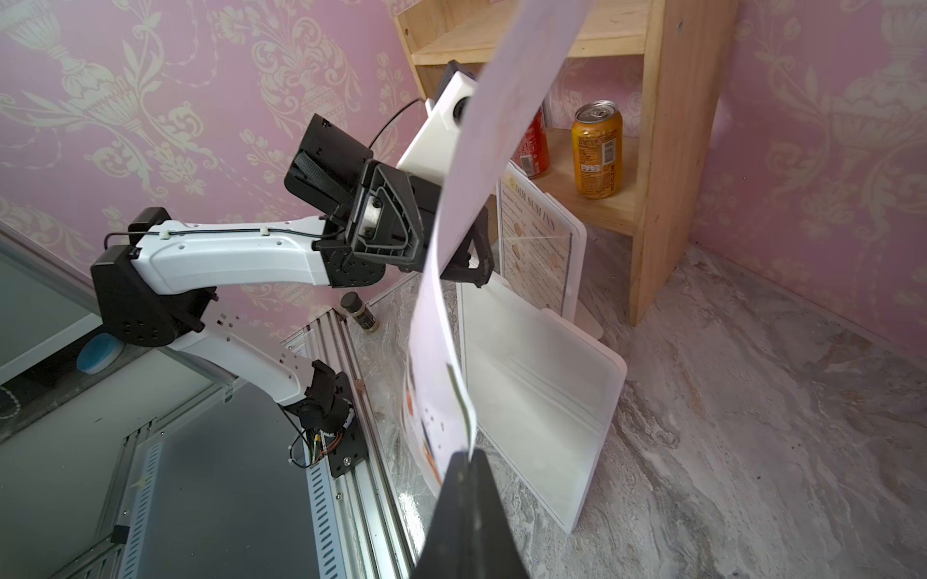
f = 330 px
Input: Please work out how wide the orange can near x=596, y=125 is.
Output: I'd put it at 2.5 in.
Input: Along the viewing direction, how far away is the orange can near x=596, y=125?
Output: Estimated at 16.6 in.
